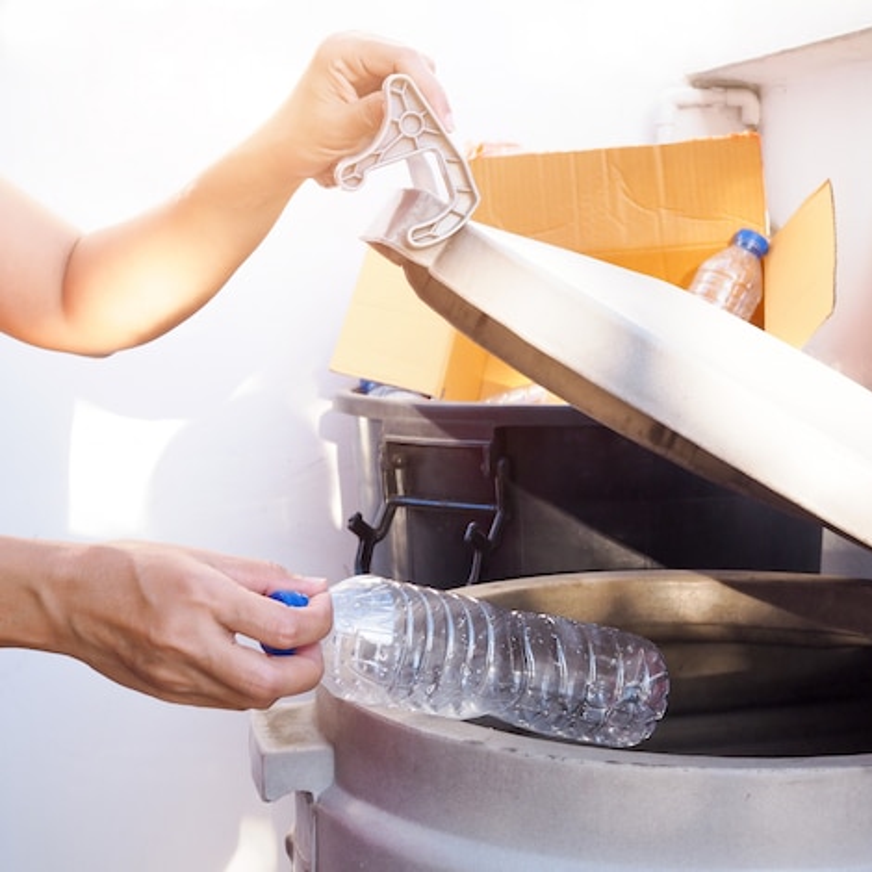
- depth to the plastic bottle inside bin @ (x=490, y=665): 4.1 feet
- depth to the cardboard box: 5.3 feet
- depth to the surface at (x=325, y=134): 4.2 feet
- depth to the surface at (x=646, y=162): 5.3 feet
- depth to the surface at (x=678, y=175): 5.3 feet
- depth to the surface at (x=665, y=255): 5.4 feet
